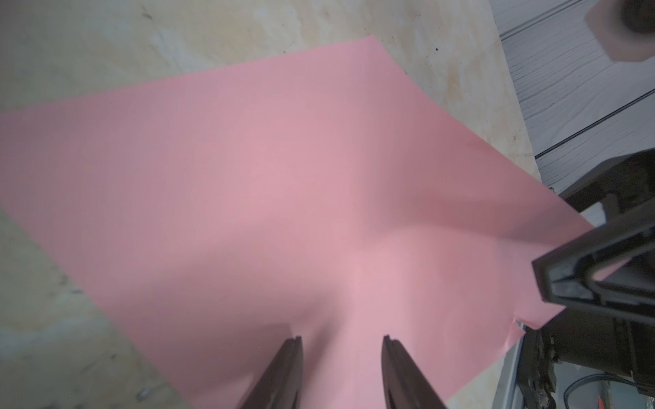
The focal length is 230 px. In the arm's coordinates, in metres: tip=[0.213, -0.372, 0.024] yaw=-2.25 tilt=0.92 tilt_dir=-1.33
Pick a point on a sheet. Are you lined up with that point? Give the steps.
Sheet: at (284, 178)
Where the gripper would land if it went straight down: (320, 339)
Offset right in the image ≈ -0.022 m
Offset up in the image ≈ 0.067 m
Image right, in the arm's axes = (cos(yaw), sin(yaw)) = (cos(-2.25), sin(-2.25)) = (-0.628, -0.778)
Image up, in the arm's axes = (-sin(yaw), cos(yaw)) = (0.778, -0.628)
Move = offset right · image right + offset up · image up = -0.022 · (-0.628, -0.778) + 0.067 · (0.778, -0.628) = (0.066, -0.025) m
Target = tip + move = (0.213, -0.372) + (0.066, -0.025) = (0.279, -0.397) m
Distance to move = √(0.066² + (-0.025)²) = 0.071 m
Lined up (within 0.02 m)? 0.071 ≥ 0.02, so no
